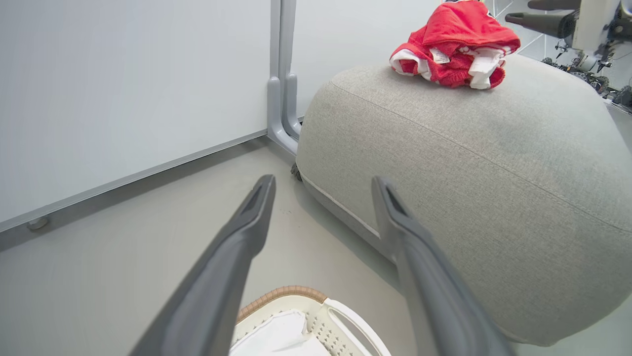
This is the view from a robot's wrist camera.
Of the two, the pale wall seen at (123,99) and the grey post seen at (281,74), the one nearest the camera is the pale wall.
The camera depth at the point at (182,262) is 50.0 cm.
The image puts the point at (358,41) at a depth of 85.3 cm.
